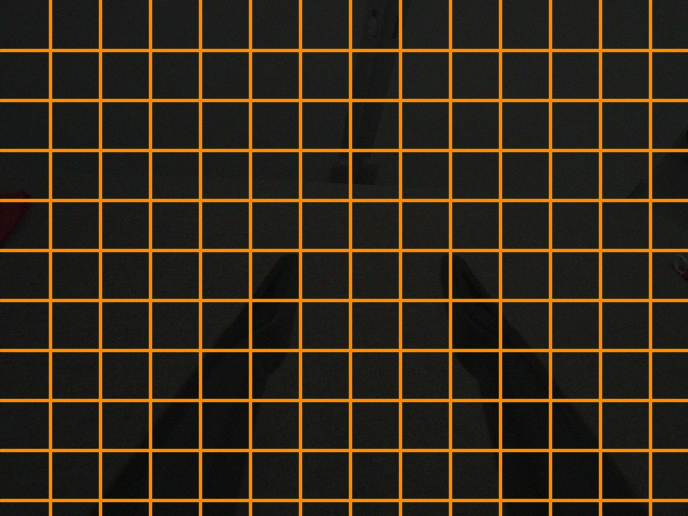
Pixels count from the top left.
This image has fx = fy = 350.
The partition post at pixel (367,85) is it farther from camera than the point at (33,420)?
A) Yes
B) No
A
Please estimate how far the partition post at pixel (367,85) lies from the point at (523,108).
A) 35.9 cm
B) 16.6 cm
A
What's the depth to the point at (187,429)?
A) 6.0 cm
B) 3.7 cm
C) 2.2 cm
A
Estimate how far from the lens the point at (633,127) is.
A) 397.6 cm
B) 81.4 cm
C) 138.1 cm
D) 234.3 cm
B
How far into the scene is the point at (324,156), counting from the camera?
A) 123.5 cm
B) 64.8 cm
B
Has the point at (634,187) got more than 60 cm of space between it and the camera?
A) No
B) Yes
B
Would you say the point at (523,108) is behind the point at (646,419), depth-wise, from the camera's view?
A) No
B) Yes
B
